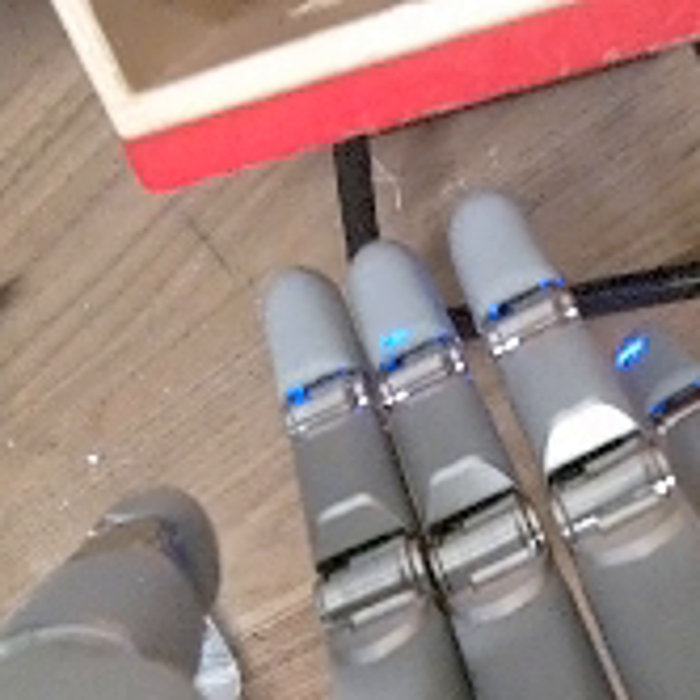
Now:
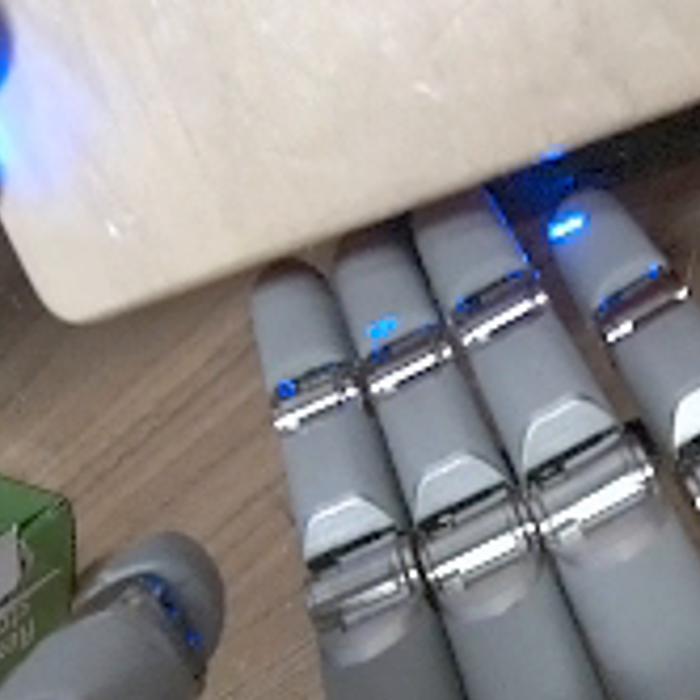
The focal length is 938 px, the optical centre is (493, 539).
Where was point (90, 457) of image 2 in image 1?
out of view
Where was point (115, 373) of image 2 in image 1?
out of view
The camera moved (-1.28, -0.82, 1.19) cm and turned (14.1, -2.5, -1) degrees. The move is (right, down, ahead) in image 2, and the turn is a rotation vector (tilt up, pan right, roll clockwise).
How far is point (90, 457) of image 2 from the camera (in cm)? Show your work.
Match in image 1: out of view, so can't triangulate
Estimated depth ≈ 28.8 cm
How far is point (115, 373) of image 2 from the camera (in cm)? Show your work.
Match in image 1: out of view, so can't triangulate
Estimated depth ≈ 27.5 cm
